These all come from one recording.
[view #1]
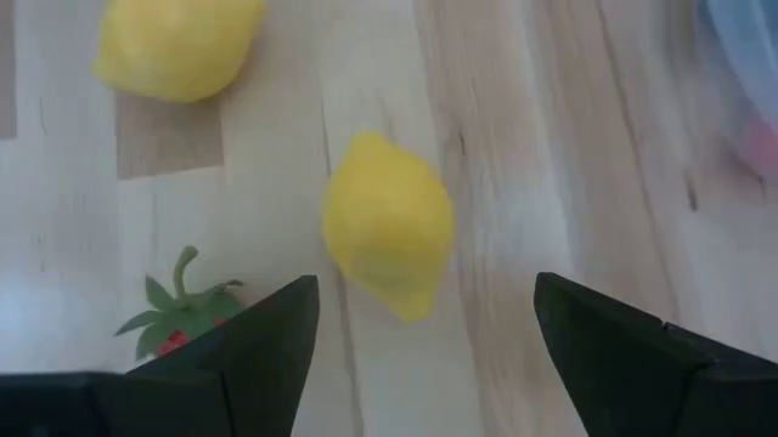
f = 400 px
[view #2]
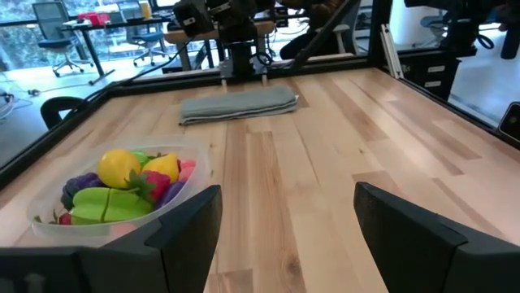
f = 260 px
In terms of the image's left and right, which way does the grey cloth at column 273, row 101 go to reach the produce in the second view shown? Left.
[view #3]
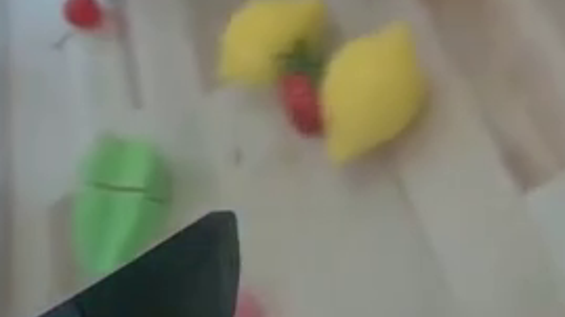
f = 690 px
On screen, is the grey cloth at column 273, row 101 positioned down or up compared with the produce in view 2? Up.
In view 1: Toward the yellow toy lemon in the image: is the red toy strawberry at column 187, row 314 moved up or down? Up.
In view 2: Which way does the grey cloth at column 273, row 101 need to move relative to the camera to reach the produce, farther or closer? Closer.
